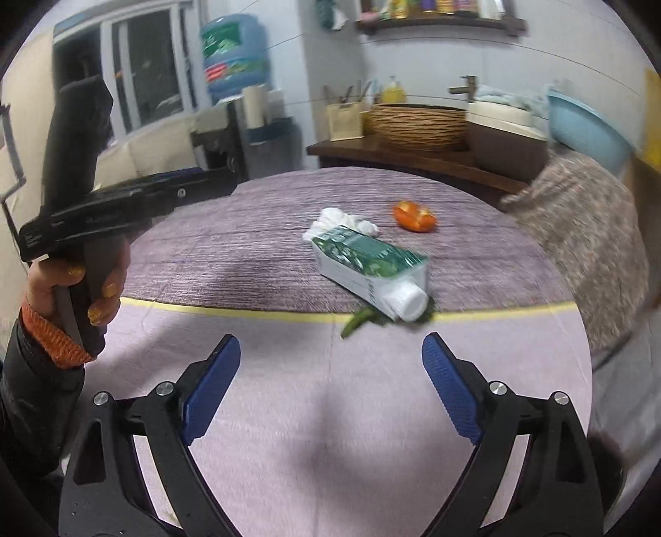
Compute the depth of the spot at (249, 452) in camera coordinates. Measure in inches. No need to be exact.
6 inches
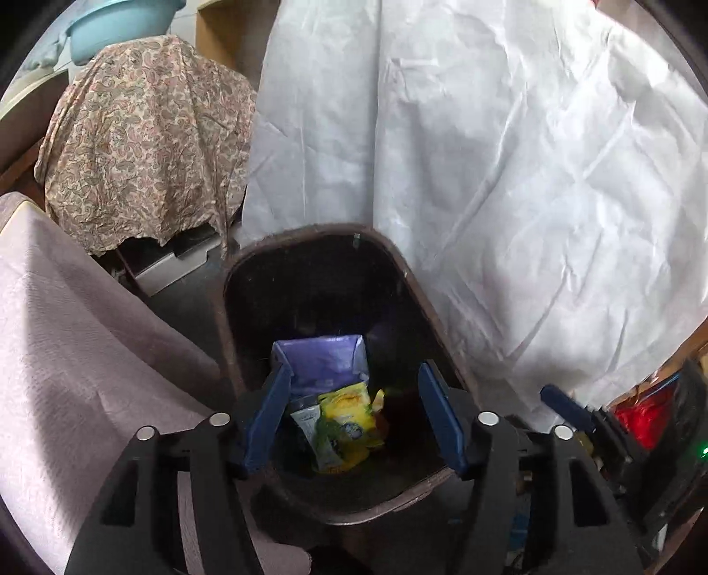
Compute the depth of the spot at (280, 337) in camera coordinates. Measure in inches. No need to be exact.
18 inches
